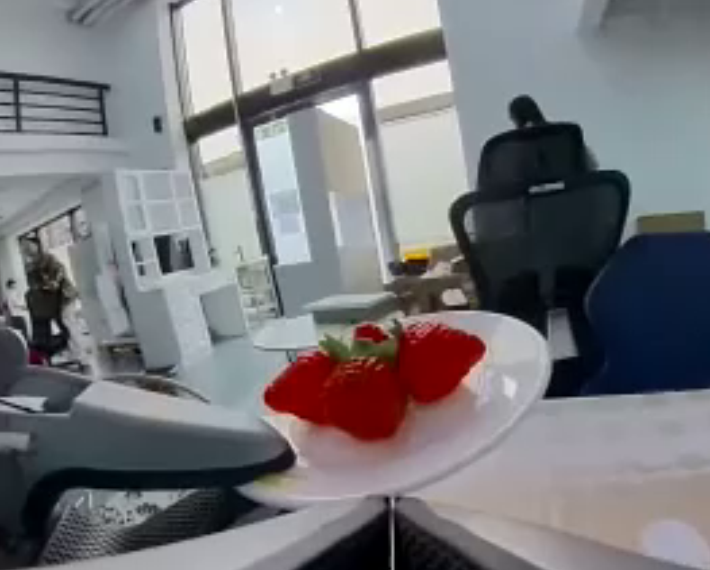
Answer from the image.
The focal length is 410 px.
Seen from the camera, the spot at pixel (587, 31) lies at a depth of 2795 mm.
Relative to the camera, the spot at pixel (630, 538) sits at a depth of 275 mm.
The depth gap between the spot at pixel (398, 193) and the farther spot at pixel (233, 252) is 937 mm.
